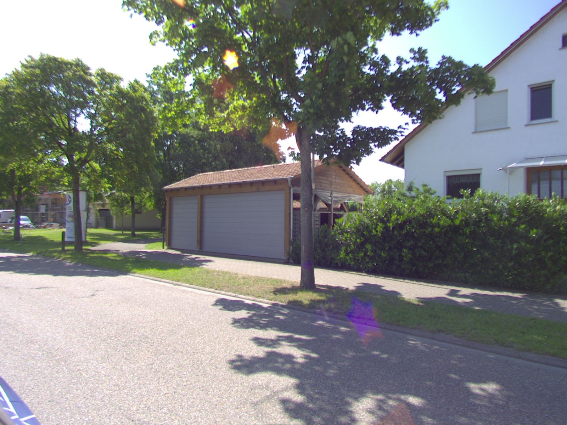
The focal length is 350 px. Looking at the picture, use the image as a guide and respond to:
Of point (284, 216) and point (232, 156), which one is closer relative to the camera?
point (284, 216)

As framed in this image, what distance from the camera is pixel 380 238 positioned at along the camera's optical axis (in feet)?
34.0

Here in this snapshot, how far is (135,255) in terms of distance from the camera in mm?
16286

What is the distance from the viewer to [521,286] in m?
8.08

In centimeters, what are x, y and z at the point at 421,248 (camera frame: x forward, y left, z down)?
(959, -372, 95)

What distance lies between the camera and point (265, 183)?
14046 millimetres

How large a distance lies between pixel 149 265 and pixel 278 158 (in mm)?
34431

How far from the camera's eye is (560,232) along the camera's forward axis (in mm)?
7794

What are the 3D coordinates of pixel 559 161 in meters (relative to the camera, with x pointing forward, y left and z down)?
(11.59, -8.97, -1.61)

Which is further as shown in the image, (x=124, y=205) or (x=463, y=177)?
(x=124, y=205)

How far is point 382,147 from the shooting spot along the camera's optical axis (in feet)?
26.0

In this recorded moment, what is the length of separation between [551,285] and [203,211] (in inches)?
523

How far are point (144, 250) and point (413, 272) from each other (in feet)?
47.1

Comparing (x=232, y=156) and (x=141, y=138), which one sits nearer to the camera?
(x=141, y=138)

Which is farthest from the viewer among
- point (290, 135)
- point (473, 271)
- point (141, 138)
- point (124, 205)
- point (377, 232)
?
point (124, 205)

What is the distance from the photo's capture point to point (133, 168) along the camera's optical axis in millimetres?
16751

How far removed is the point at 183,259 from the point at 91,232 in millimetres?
30952

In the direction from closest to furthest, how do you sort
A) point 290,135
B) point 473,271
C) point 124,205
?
1. point 290,135
2. point 473,271
3. point 124,205

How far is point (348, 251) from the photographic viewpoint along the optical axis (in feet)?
36.7

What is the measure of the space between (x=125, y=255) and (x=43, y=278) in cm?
692

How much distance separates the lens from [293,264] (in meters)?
12.9

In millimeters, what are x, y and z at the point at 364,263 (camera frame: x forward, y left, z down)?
(10643, -2437, 1479)

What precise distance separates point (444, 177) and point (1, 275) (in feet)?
48.8
